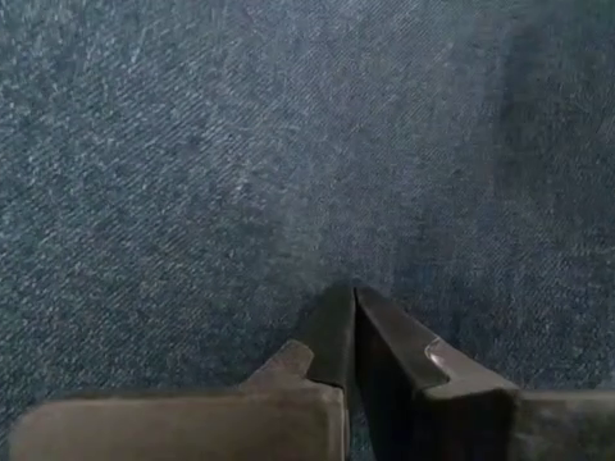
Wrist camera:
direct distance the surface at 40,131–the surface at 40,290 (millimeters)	37
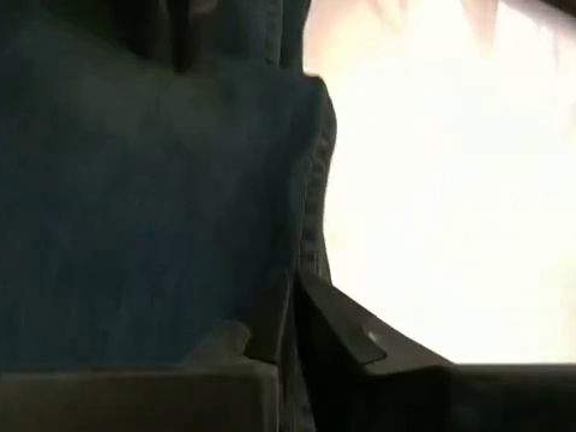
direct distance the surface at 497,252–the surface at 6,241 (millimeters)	278
